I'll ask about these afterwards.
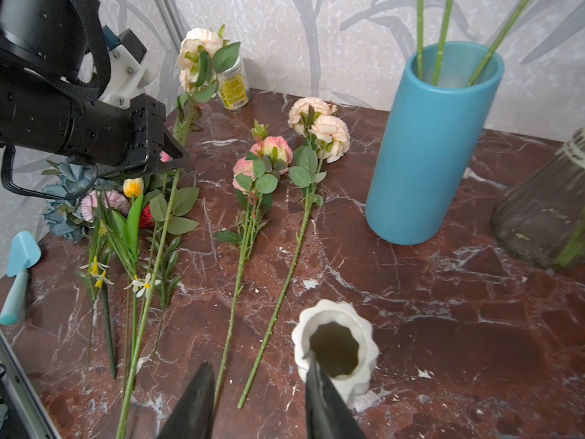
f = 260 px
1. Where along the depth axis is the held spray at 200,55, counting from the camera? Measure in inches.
roughly 15in
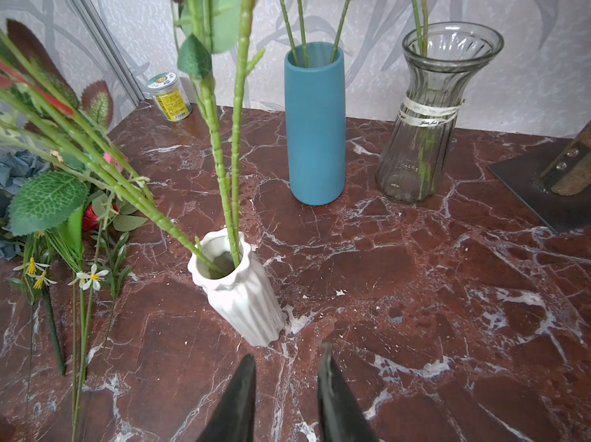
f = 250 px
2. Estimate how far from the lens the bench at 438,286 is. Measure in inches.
roughly 14in
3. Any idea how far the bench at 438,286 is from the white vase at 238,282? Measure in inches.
roughly 11in
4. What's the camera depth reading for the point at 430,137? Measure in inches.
roughly 13in
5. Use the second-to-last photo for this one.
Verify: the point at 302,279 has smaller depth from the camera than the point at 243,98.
yes
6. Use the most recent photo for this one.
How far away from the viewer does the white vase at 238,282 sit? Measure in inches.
roughly 8in
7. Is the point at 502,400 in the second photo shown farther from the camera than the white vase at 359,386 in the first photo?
yes
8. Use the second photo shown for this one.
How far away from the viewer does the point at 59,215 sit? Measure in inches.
roughly 5in
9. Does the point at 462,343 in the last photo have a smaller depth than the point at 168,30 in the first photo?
yes
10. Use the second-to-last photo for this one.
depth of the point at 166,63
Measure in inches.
roughly 28in
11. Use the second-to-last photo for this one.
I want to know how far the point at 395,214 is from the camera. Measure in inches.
roughly 14in
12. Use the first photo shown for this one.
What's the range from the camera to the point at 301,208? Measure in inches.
roughly 18in
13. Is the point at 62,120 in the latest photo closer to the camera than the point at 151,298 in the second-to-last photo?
yes
